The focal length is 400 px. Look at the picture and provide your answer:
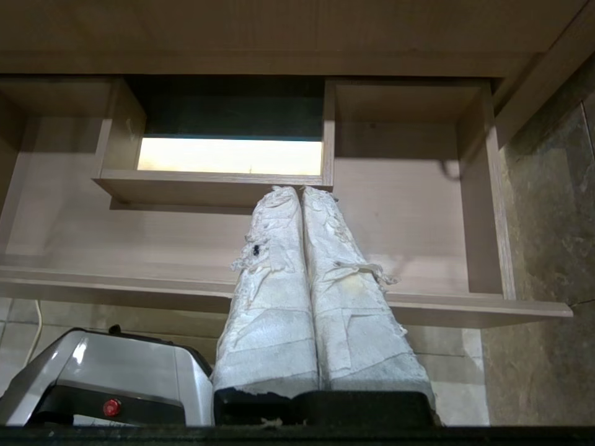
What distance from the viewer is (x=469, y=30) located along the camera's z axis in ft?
1.81

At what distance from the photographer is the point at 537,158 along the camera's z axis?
0.73 metres

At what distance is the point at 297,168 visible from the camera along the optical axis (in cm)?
80.6

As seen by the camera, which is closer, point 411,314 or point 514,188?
point 411,314

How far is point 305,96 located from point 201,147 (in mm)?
250

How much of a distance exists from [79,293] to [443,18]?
62.4 cm

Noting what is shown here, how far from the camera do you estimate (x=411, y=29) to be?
1.809 feet

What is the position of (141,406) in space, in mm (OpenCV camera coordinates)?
(-261, 307, 646)

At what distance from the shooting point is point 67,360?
26.37 inches

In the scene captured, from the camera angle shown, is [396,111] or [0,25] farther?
[396,111]

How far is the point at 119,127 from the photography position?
0.71 metres

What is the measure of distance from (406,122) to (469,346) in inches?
19.81

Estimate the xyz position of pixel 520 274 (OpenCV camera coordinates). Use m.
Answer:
(0.408, 0.095, 0.767)

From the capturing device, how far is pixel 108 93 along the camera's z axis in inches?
28.45

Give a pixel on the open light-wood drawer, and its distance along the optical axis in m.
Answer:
(213, 291), 0.501 m

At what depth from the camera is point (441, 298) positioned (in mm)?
507

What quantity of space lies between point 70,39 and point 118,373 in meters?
0.54
